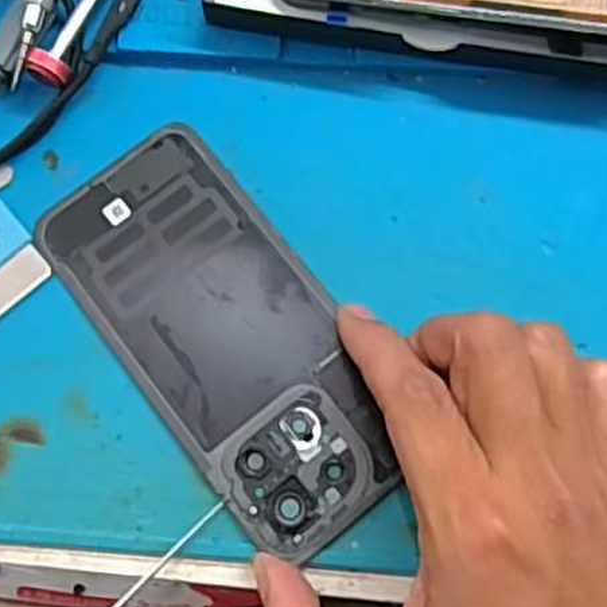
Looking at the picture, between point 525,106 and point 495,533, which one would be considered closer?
point 495,533

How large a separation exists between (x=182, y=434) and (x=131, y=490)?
2.7 centimetres

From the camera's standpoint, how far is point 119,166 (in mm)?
326

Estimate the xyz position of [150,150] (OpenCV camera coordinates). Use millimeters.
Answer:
(-60, -60, 327)

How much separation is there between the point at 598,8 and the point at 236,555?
23.5 cm

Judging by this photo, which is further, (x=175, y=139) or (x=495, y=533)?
(x=175, y=139)

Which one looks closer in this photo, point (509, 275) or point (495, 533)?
point (495, 533)

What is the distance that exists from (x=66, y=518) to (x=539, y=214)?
8.10 inches

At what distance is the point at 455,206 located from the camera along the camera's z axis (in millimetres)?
324

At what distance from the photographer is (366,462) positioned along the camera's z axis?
11.94 inches

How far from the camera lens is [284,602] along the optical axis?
0.274 m

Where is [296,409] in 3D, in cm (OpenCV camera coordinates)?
(-0.3, 3.8, 30.9)

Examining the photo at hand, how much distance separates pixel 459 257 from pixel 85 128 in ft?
0.507

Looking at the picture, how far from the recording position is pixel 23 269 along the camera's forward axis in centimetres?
31.8

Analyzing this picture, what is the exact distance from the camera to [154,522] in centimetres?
30.4

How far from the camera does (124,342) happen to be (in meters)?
0.313

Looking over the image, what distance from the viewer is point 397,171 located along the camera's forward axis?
0.327m

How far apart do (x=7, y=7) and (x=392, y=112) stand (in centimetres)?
15.9

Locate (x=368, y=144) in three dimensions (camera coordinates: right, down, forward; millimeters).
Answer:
(25, -63, 328)

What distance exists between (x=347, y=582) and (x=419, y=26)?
0.204 metres

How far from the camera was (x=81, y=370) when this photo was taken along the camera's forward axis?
31.3cm
